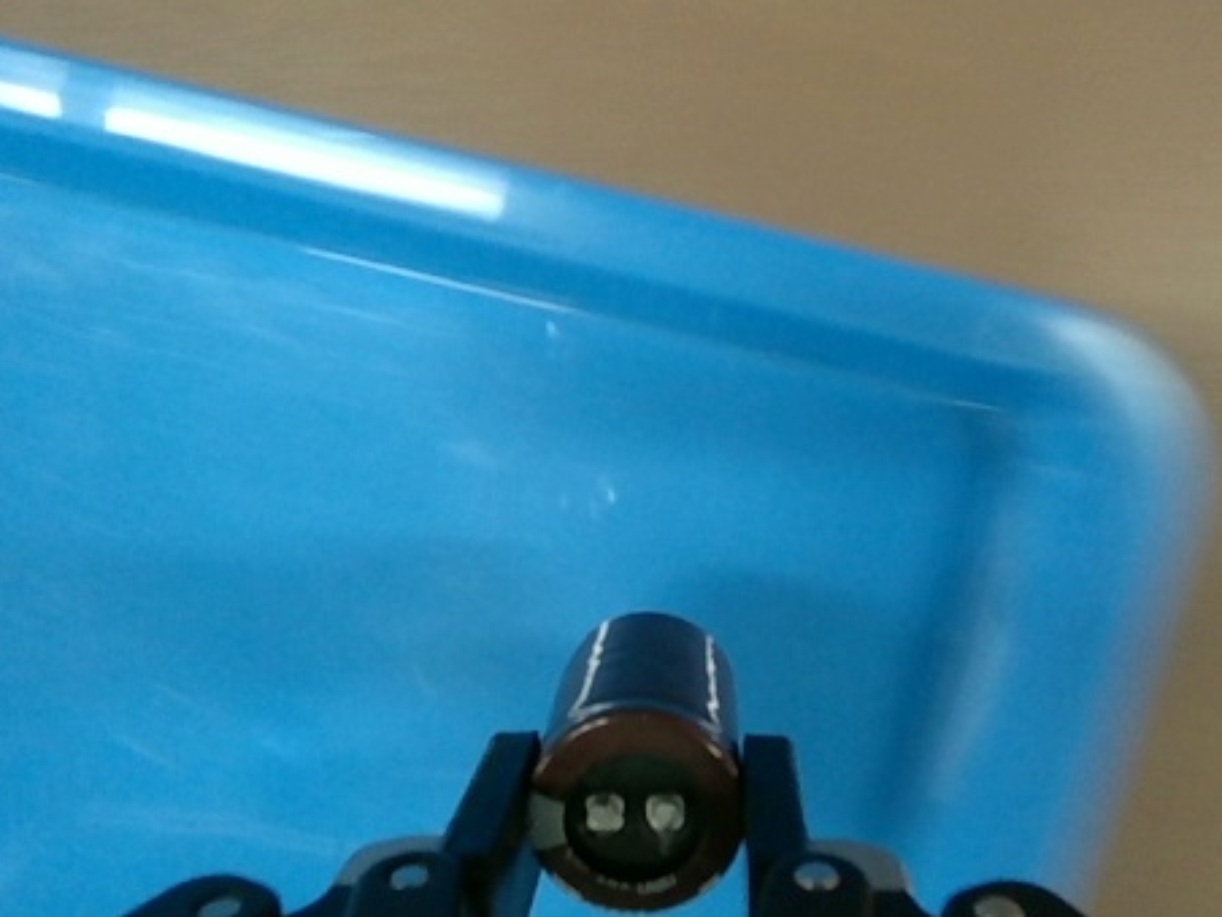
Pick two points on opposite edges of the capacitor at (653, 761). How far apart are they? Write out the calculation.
Actual size ≈ 2.7 cm
Opposite edges: (539, 761), (739, 761)
Apparent size = 739 − 539 = 200 px
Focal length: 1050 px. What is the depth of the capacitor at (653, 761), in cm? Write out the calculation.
Depth = focal length × actual size / apparent size = 1050 × 2.7 / 200 = 14.2 cm
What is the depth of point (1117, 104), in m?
0.21
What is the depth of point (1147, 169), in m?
0.22
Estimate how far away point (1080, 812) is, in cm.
21.9
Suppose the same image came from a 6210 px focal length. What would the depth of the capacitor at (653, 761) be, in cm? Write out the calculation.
Depth = focal length × actual size / apparent size = 6210 × 2.7 / 200 = 83.8 cm
